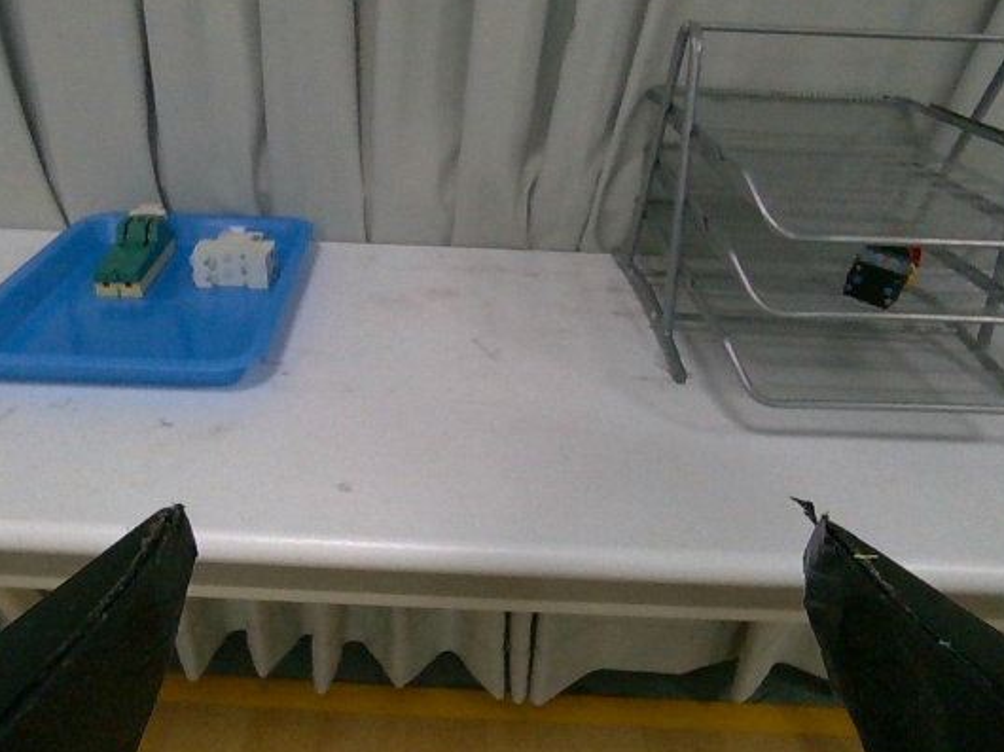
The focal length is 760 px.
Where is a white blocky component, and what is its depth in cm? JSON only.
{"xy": [237, 258], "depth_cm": 73.3}
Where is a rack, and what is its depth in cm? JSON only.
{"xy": [764, 211], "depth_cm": 48.0}
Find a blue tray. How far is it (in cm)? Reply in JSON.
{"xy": [44, 326], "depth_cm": 67.2}
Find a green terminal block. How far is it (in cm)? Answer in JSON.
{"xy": [144, 249], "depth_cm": 74.9}
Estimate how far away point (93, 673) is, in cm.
7.6
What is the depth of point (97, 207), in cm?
82.6
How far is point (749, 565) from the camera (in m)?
0.448
